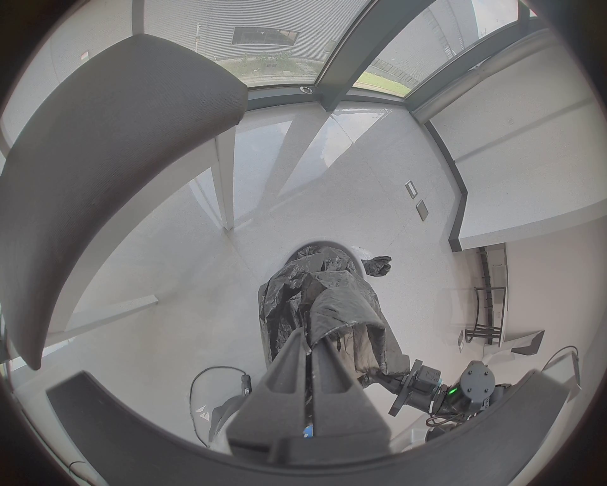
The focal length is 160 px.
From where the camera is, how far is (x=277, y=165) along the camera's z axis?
2.005ft

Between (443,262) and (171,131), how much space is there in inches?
61.77

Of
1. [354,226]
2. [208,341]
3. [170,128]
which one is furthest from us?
[354,226]

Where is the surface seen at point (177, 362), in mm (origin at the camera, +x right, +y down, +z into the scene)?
(-398, 374, 361)

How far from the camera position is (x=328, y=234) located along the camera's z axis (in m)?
0.649

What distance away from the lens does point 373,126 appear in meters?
0.973

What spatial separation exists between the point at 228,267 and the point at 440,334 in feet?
4.983

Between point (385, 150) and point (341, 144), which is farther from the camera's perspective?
point (385, 150)

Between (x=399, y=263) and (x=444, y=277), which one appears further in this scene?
(x=444, y=277)

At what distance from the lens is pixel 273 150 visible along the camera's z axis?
61.6cm

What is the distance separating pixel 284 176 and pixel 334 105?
0.597 metres

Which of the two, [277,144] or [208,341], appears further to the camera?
[277,144]

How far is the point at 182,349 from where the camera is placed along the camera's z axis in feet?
1.240

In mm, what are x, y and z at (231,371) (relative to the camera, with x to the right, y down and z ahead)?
(-232, 413, 415)

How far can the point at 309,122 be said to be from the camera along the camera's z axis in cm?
72.7

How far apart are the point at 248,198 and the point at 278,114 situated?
0.488 metres

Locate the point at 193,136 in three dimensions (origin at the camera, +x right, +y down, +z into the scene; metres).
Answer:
(-0.082, -0.079, 0.093)

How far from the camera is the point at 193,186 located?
47.2 centimetres

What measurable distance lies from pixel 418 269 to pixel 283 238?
858mm

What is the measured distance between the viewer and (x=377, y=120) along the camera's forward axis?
102.7cm

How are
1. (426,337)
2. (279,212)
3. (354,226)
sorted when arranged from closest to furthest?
1. (279,212)
2. (354,226)
3. (426,337)

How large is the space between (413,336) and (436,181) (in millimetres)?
1416

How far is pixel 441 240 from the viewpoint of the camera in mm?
1085
